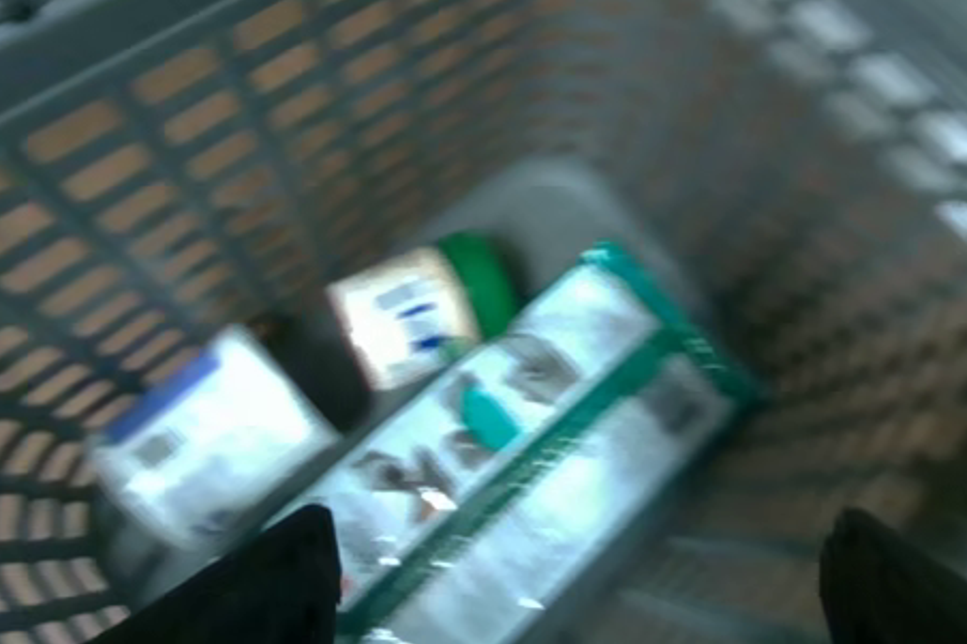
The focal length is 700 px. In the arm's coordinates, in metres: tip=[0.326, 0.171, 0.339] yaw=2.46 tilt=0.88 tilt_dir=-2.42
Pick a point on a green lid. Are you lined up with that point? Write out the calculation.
Green lid: at (473, 255)
Going straight down, the gripper lands at: (463, 585)
Error right in the picture ≈ -0.009 m
Error up in the picture ≈ 0.169 m
Picture right, in the arm's axes = (cos(yaw), sin(yaw)) = (cos(2.46), sin(2.46)) = (-0.777, 0.630)
Picture up, in the arm's axes = (-sin(yaw), cos(yaw)) = (-0.630, -0.777)
Move = error right × picture right + error up × picture up = -0.009 × (-0.777, 0.630) + 0.169 × (-0.630, -0.777) = (-0.099, -0.137) m
Target = tip + move = (0.326, 0.171) + (-0.099, -0.137) = (0.227, 0.034) m
Distance to move = √((-0.099)² + (-0.137)²) = 0.169 m
Lined up (within 0.02 m)? 0.169 ≥ 0.02, so no
